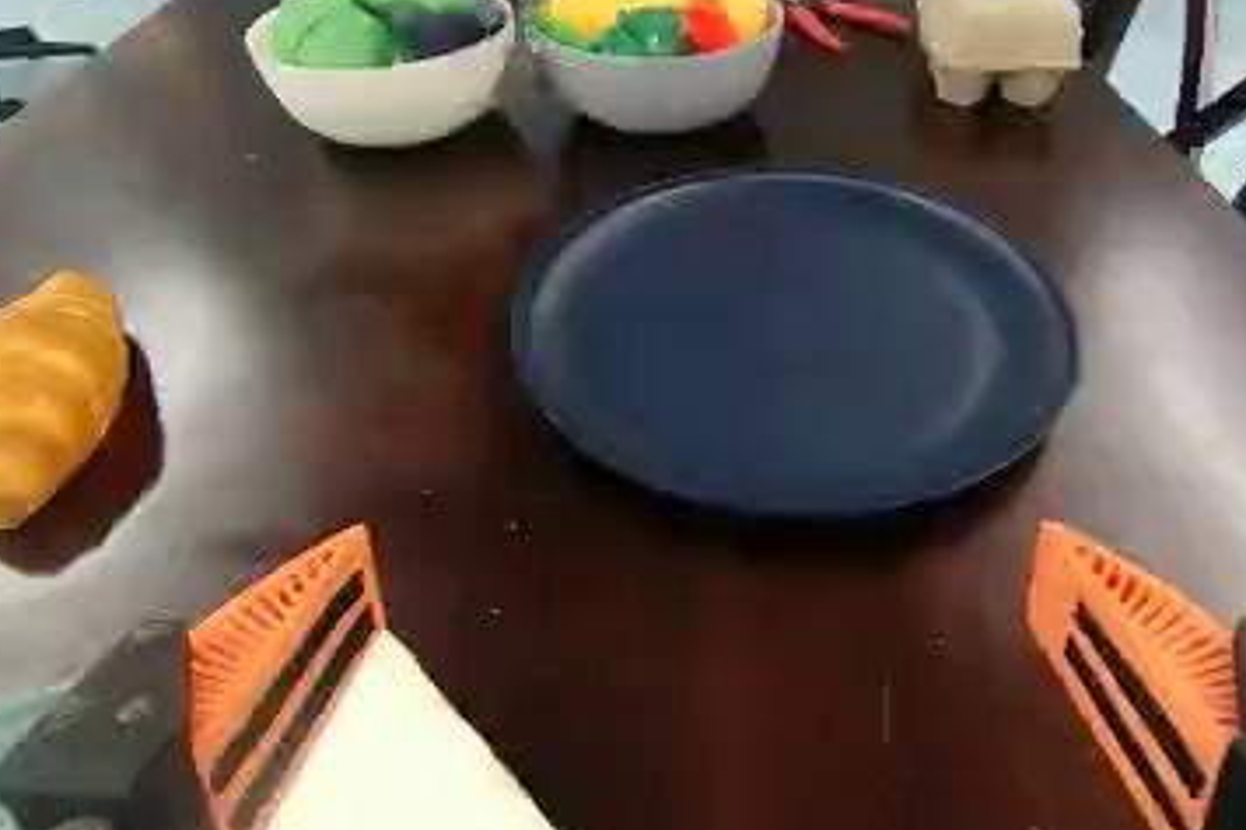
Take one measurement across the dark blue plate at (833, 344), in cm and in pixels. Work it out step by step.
Real size ≈ 24.6 cm
Edges: (511, 334), (1075, 353)
Apparent size = √((1075 - 511)² + (353 - 334)²) = 564 px
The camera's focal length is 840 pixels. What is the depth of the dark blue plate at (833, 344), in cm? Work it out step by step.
Depth = focal length × real size / apparent size = 840 × 24.6 / 564 = 36.6 cm
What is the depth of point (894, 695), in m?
0.256
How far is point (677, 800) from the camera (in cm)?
23.3
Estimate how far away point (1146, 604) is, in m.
0.148
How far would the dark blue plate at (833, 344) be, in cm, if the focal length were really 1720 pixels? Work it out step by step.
Depth = focal length × real size / apparent size = 1720 × 24.6 / 564 = 75.0 cm
